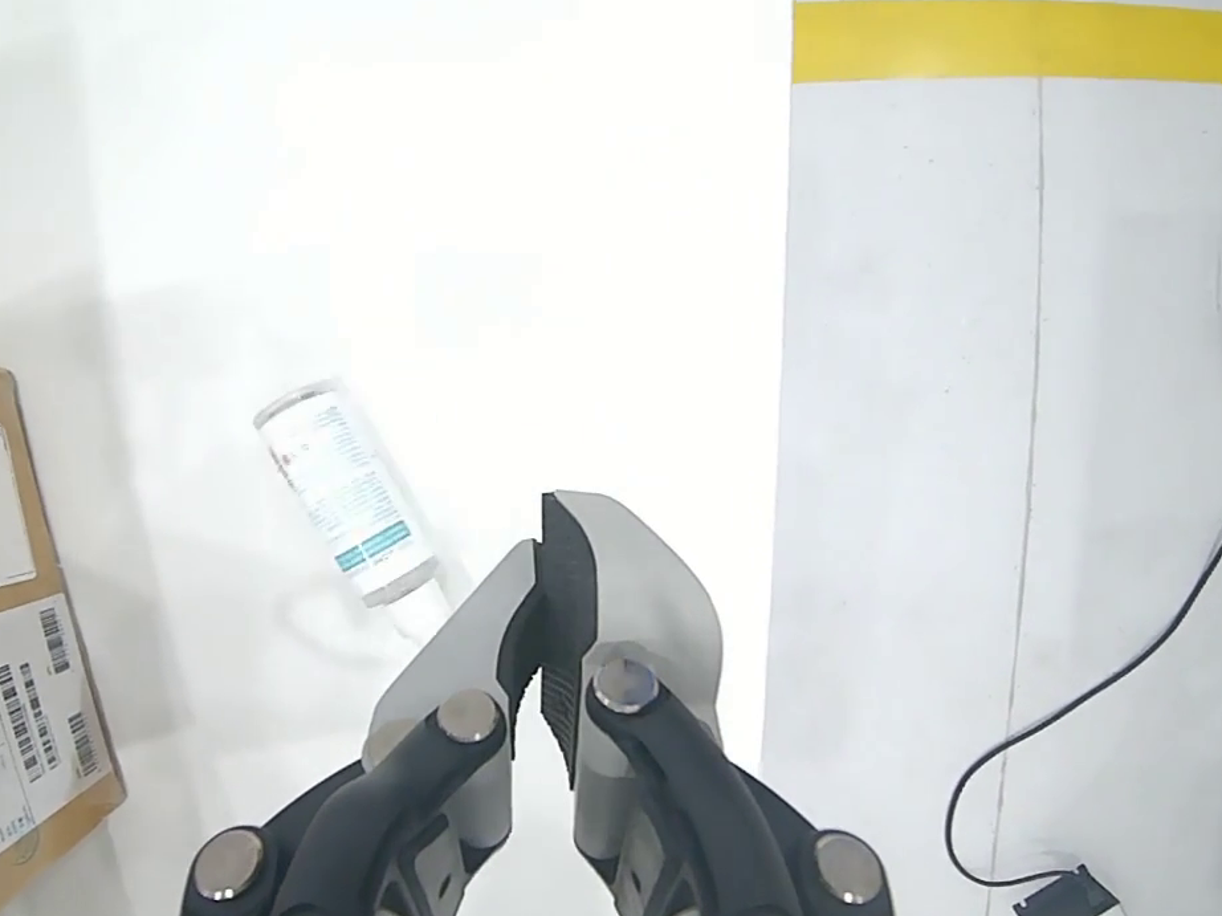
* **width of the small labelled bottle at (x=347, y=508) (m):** 0.047
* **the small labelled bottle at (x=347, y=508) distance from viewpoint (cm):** 30.6
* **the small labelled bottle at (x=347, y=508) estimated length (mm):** 111
